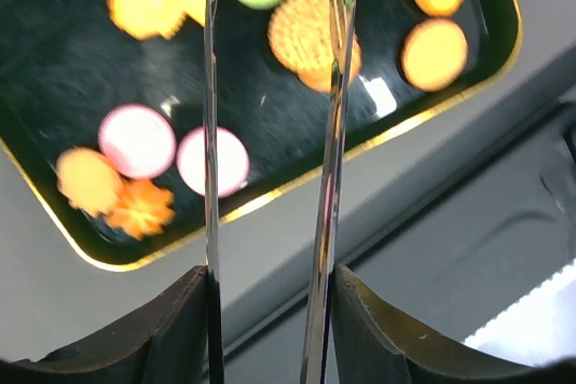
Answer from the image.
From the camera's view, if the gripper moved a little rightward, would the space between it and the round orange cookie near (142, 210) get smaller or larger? Larger
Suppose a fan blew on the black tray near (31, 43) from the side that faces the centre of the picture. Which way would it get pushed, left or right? Left
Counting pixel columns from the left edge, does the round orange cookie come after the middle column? No
